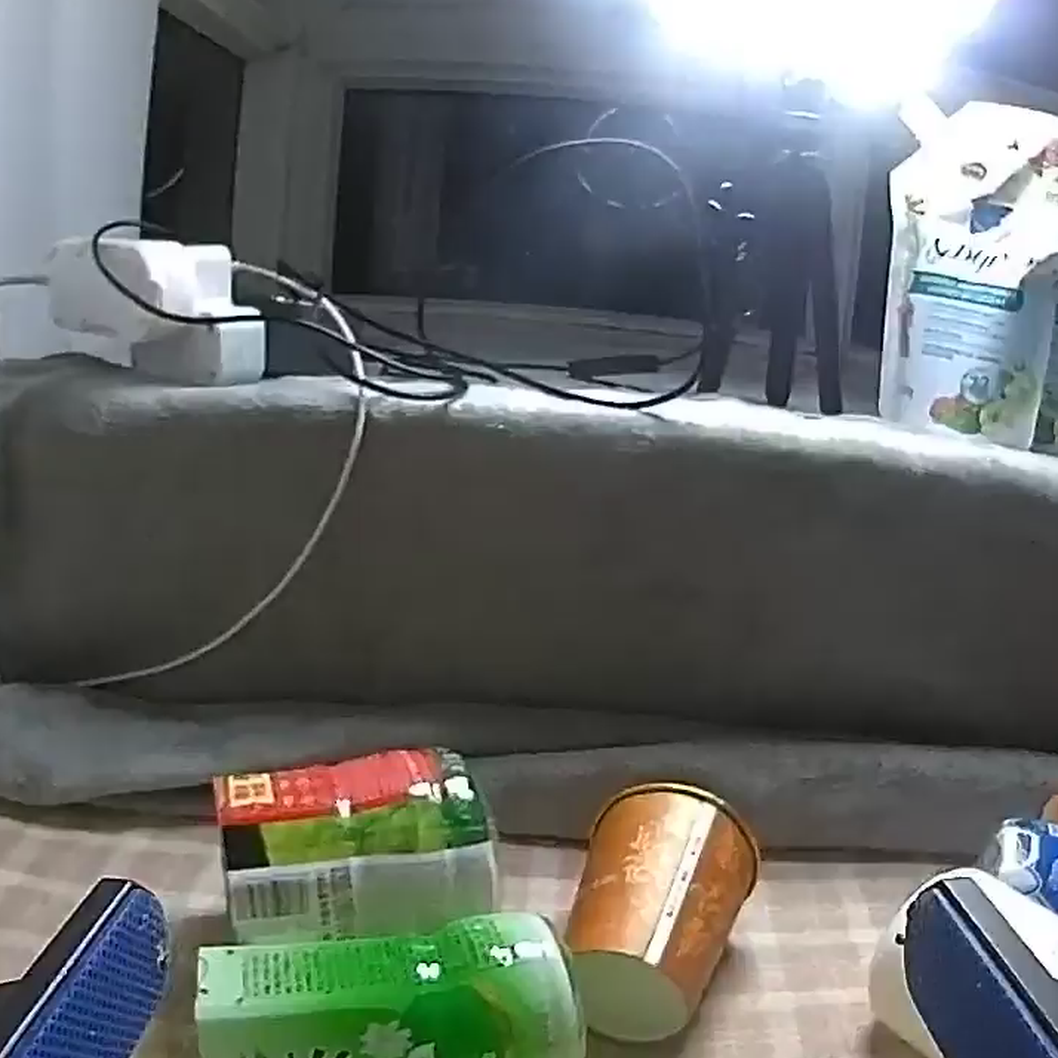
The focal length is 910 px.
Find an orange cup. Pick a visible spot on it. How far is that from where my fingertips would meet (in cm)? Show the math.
Where the fingertips would meet: pixel (537, 863), depth: about 13.1 cm
Orange cup: pixel (666, 901), depth: about 31.0 cm
Ahead = object depth - fingertip depth = 31.0 - 13.1 = 17.9 cm
Right of the fingertips: about 4.5 cm
Down from the fingertips: about 6.3 cm
Straight-line distance = sqrt(ahead^2 + right^2 + down^2) = sqrt(17.9^2 + 4.5^2 + 6.3^2) = 19.5 cm
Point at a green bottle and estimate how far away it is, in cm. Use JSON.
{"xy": [393, 1026], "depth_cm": 24.9}
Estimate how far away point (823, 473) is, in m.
0.410
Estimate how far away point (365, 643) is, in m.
0.447
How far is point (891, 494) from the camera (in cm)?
41.2
